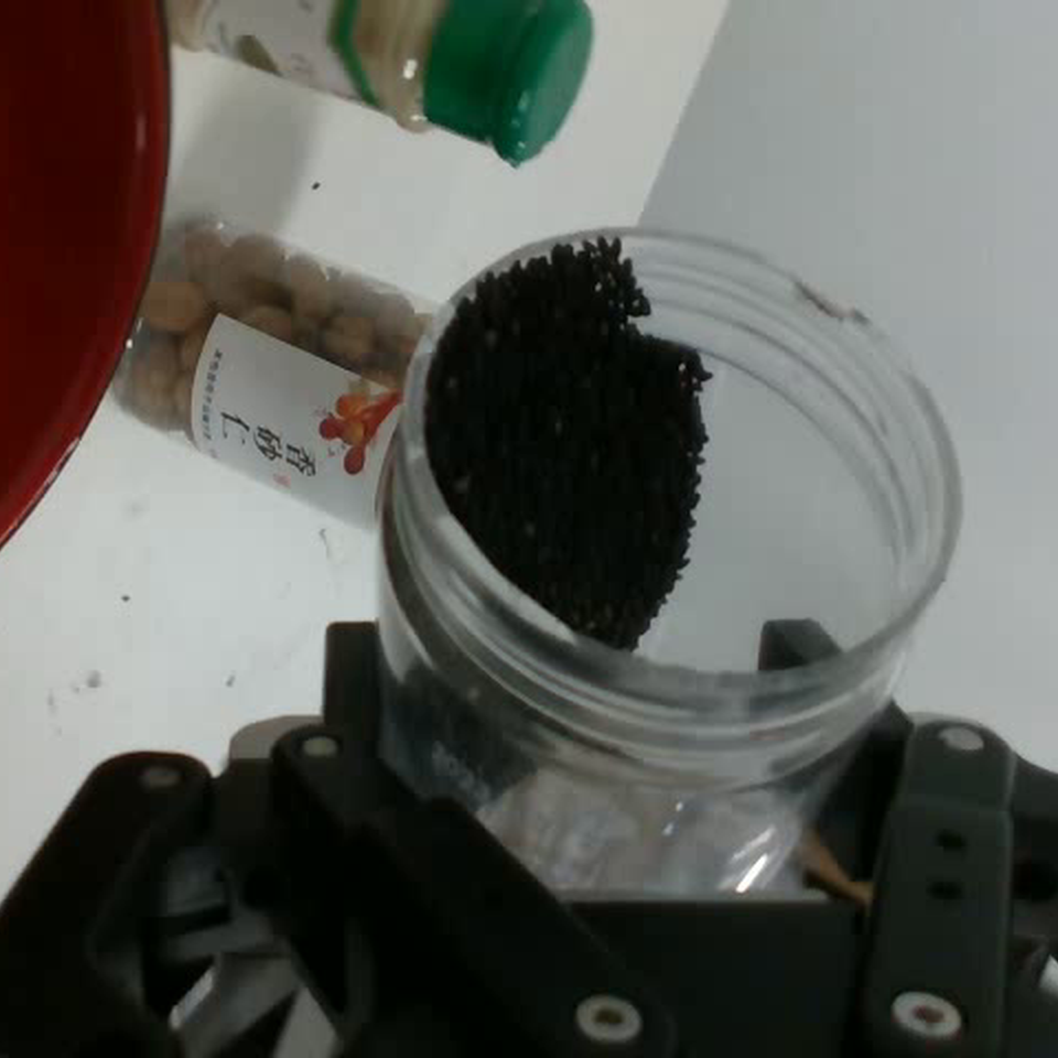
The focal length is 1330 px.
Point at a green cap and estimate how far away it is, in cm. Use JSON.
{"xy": [505, 67], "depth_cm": 27.7}
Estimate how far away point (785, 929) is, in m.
0.115
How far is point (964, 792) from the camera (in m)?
0.138
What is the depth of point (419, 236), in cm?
50.4
